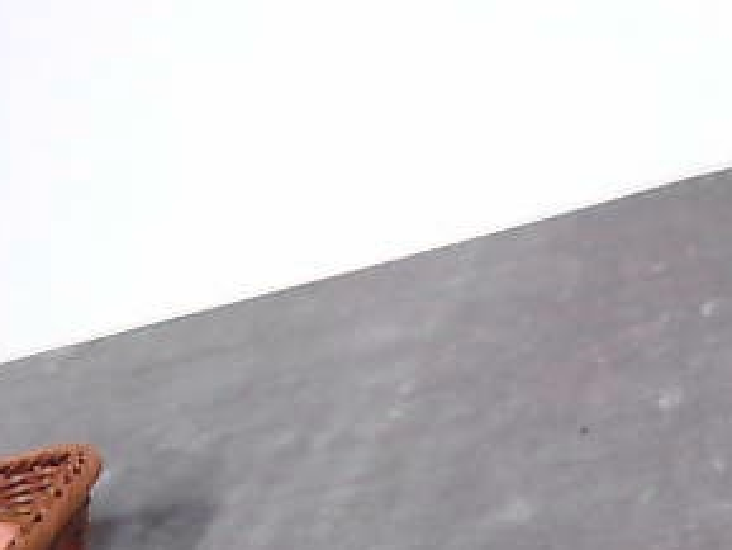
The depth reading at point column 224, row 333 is 32.5 in.
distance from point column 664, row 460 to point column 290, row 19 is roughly 17.2 in
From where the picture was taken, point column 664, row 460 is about 17.9 in away.
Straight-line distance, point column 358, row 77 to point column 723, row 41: 9.4 in.
